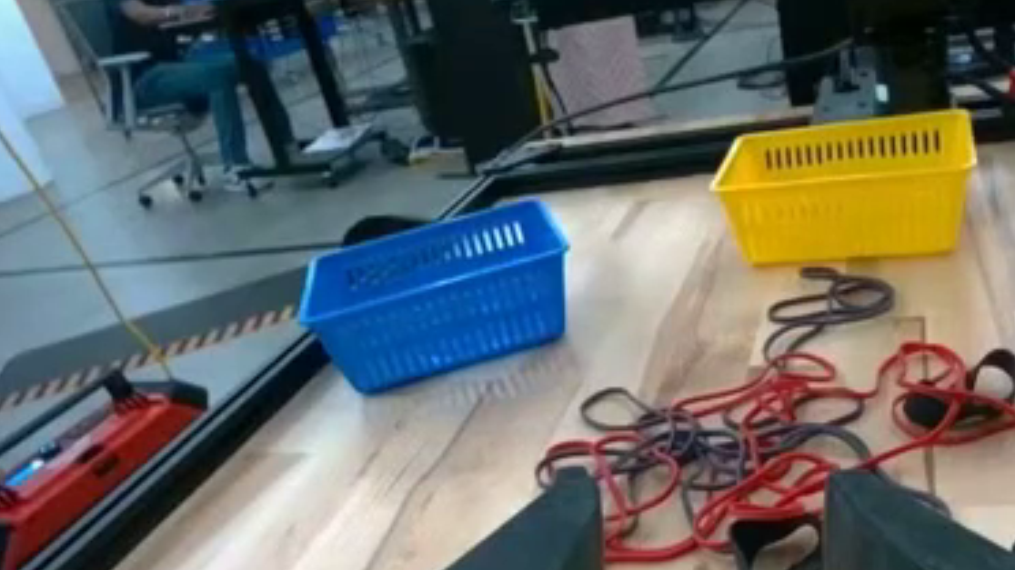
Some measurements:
the blue basket at 437,298 how wide
Answer in cm.
13.6
What's the 3D distance the blue basket at 437,298 to the yellow basket at 836,192 (cm)?
23.4
